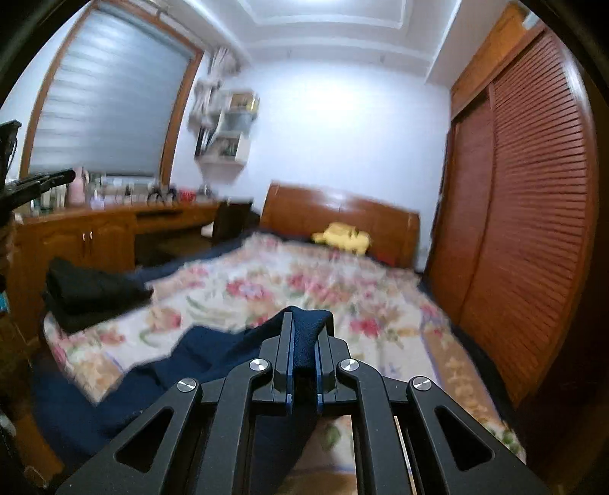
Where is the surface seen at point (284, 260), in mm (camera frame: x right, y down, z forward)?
(-108, 10, 1485)

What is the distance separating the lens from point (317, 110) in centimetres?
194.4

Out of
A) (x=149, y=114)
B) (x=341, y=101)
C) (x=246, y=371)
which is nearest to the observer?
(x=246, y=371)

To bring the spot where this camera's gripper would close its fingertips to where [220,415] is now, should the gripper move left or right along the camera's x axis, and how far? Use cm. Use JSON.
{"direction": "left", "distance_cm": 2.3}

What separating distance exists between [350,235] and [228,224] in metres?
0.940

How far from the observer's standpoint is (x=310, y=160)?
205.0 centimetres

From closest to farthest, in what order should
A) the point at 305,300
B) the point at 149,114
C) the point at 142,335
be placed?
the point at 142,335 < the point at 305,300 < the point at 149,114

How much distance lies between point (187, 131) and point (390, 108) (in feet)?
6.452

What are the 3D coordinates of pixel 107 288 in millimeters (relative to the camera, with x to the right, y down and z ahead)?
(-556, 84, 498)

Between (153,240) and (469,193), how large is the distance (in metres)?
2.144

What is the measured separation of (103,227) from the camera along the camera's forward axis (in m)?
0.978

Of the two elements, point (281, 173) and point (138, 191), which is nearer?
point (138, 191)

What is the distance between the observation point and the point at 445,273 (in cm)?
128.9

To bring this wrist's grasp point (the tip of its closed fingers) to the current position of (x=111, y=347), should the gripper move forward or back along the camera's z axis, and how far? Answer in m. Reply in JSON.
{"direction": "forward", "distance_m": 0.264}

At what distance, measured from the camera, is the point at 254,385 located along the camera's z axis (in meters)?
0.067

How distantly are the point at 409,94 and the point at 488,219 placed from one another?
5.408 feet

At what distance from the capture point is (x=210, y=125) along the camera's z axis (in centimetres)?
204.5

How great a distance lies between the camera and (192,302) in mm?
736

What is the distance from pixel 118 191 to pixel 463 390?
2.147m

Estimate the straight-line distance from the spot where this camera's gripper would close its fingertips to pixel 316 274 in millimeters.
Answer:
1199

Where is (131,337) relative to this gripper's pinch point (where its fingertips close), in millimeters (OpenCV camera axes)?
(-438, 163, 333)

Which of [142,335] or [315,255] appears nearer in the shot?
[142,335]

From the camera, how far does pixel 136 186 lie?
146.3 cm

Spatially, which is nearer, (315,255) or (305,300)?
(305,300)

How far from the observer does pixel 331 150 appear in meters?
1.989

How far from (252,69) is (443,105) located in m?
2.061

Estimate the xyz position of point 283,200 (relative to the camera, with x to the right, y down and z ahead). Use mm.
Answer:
(-167, -537, 2102)
